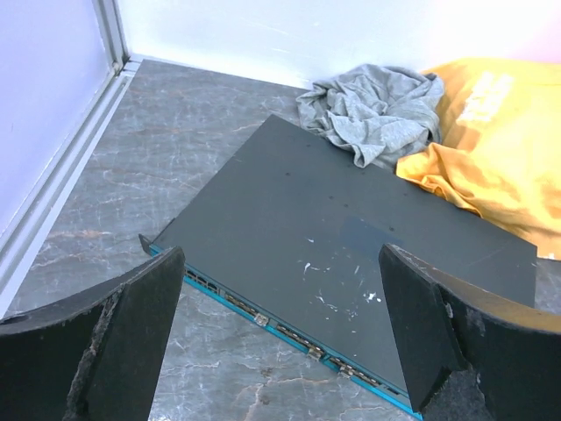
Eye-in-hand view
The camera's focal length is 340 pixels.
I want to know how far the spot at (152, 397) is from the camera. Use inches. 4.6 in
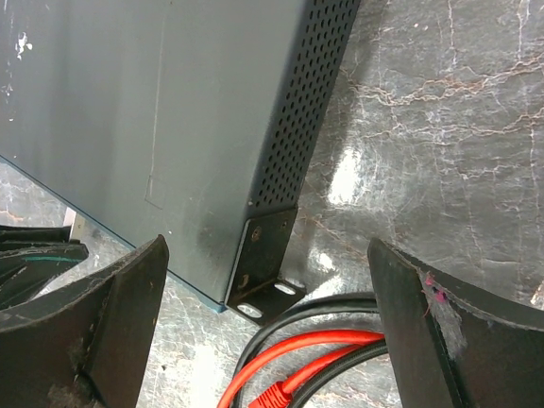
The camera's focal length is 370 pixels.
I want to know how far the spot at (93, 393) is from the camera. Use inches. 3.5 in
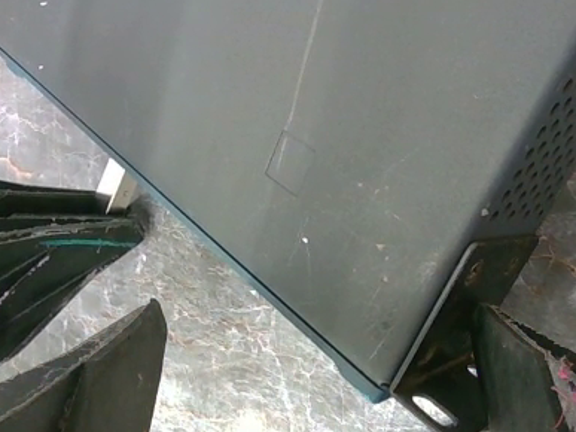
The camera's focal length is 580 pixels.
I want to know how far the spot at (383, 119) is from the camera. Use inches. 5.2 in
